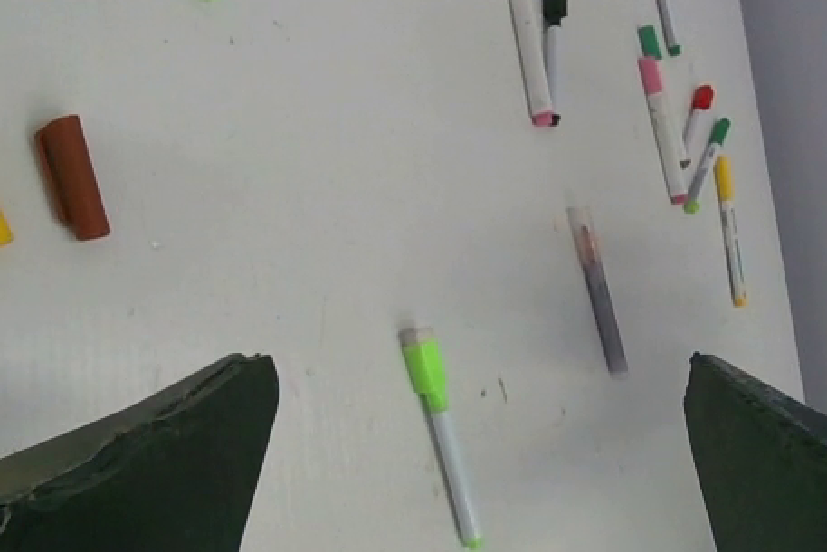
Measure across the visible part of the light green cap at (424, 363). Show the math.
Real span ≈ 4.1 cm
Edge pixels: (415, 329), (437, 411)
Apparent span = sqrt((437 - 415)^2 + (411 - 329)^2) = 85 px
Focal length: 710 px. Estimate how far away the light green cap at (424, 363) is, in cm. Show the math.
Distance = focal length * real span / apparent span = 710 * 4.1 / 85 = 34.2 cm
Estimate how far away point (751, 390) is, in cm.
11.7
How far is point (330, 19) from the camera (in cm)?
34.2
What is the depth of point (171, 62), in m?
0.277
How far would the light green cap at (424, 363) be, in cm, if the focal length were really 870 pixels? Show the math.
Distance = focal length * real span / apparent span = 870 * 4.1 / 85 = 42.0 cm
